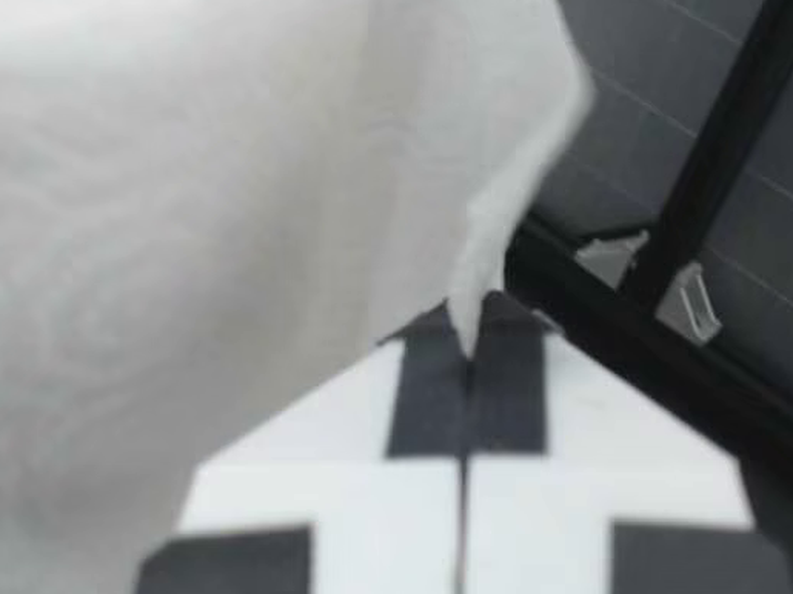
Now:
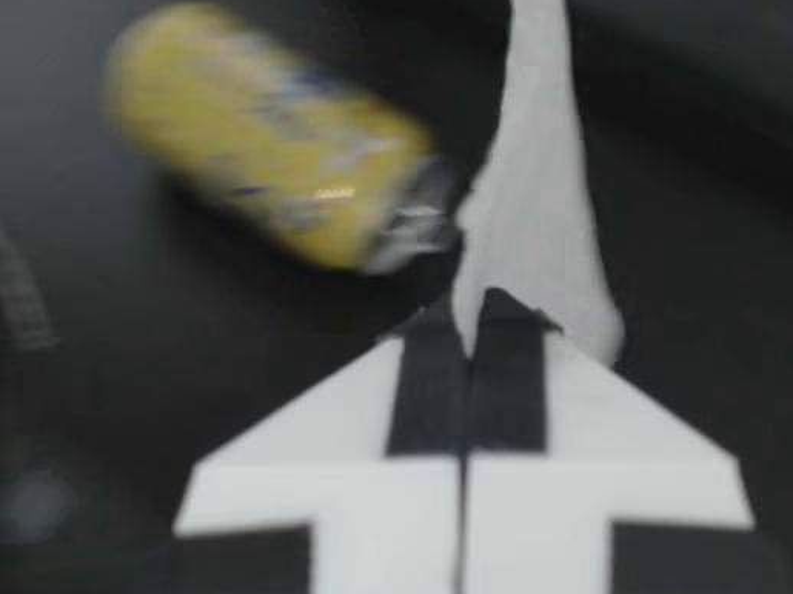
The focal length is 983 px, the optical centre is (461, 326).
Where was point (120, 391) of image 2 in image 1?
out of view
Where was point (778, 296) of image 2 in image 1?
out of view
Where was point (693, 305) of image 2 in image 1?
out of view
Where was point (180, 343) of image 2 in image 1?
out of view
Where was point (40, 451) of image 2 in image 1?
out of view
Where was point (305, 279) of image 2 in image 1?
out of view
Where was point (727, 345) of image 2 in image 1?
out of view
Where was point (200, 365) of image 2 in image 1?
out of view
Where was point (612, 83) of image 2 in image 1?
out of view
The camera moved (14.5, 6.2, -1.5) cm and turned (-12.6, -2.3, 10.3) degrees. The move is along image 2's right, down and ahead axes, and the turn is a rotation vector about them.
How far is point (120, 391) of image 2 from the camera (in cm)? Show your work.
In image 1: out of view, so can't triangulate
Estimated depth ≈ 35.5 cm
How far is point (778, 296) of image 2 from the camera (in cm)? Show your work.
In image 1: out of view, so can't triangulate
Estimated depth ≈ 41.1 cm
